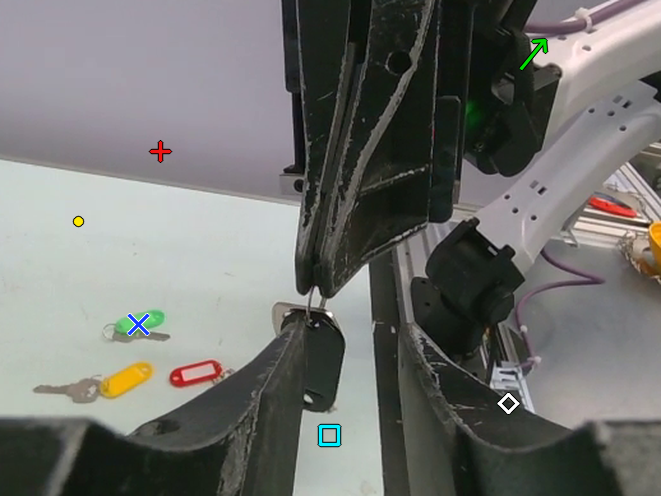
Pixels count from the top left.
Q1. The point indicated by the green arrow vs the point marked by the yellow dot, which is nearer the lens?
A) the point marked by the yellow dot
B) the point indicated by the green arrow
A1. B) the point indicated by the green arrow

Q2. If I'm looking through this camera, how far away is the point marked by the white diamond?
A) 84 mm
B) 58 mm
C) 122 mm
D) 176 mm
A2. A) 84 mm

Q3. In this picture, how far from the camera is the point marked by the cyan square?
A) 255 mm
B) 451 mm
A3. B) 451 mm

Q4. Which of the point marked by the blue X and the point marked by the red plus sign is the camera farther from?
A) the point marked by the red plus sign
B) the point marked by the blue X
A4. A) the point marked by the red plus sign

